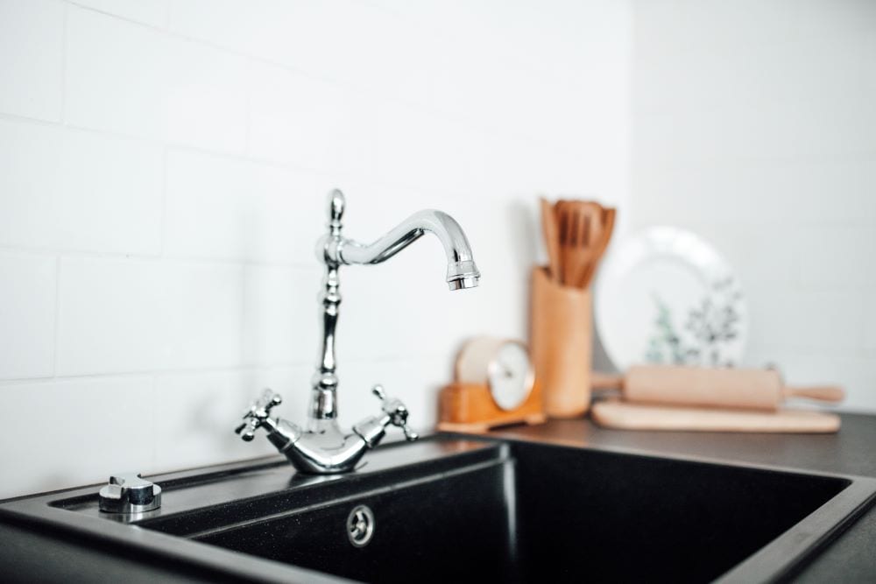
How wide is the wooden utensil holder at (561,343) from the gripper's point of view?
0.09 m
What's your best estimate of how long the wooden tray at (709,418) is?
0.33 m
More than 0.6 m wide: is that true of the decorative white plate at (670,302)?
No
